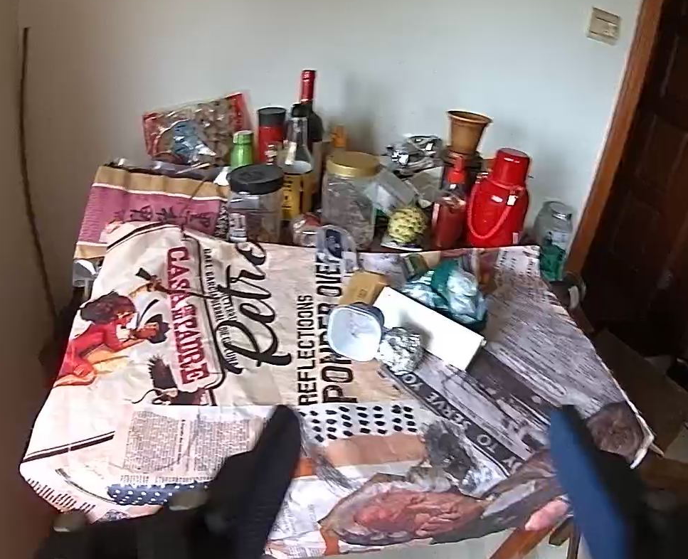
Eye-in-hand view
Can you tell if the point at (x=420, y=310) is more than 400 millimetres away from the camera? Write 1 for yes and 0 for no.
1
what depth is the point at (x=381, y=336) at
(in mm)
524
What's the straight distance from the point at (x=97, y=247) over to the point at (x=230, y=18) in mm?
541
So how far away from us is the point at (x=230, y=18) in this picture in mm?
796
The point at (x=420, y=310) is how far from the point at (x=252, y=54) in mm?
673
I need to know: is the point at (x=97, y=247) nearer the camera than the point at (x=252, y=54) is? Write 1 for yes and 0 for no.
1
How far off is the point at (x=270, y=260) from the point at (x=634, y=156) in mm?
1803
Does the point at (x=270, y=260) appear closer to the camera than the point at (x=634, y=156) in this picture? Write 1 for yes and 0 for no.
1
